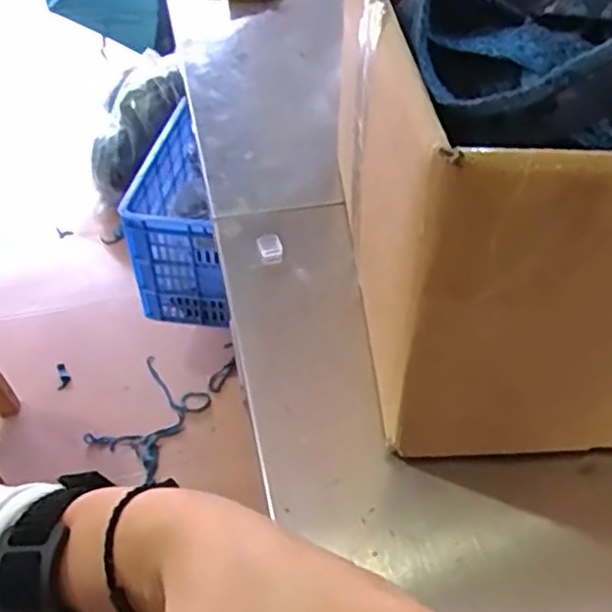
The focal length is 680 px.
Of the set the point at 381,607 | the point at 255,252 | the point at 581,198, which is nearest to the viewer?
the point at 381,607

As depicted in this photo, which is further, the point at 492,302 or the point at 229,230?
the point at 229,230

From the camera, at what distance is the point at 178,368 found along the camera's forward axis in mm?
1547

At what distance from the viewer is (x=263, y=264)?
0.529m

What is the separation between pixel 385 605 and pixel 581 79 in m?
0.222

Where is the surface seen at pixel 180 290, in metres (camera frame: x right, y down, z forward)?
(-0.255, -0.032, 1.376)

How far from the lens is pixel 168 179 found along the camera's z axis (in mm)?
1501

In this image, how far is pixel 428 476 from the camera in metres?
0.392

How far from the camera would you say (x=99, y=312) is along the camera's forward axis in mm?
1634

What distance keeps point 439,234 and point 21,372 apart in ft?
4.917

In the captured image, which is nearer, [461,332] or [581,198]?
[581,198]

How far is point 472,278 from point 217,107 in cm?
49.9

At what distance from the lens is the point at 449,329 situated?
12.71 inches

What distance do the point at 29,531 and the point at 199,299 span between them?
1127 mm

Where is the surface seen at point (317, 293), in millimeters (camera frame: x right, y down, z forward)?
(9, -10, 505)

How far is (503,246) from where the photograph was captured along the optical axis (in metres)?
0.282

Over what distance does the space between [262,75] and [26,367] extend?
3.577 ft

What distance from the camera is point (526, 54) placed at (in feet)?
1.057

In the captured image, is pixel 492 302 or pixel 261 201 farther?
pixel 261 201

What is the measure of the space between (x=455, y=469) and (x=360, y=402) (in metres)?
0.077

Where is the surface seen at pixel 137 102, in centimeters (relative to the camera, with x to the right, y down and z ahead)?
(-47.3, -56.9, 189.6)

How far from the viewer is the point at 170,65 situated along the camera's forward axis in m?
2.056

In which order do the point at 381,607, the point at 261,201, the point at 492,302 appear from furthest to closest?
the point at 261,201, the point at 492,302, the point at 381,607
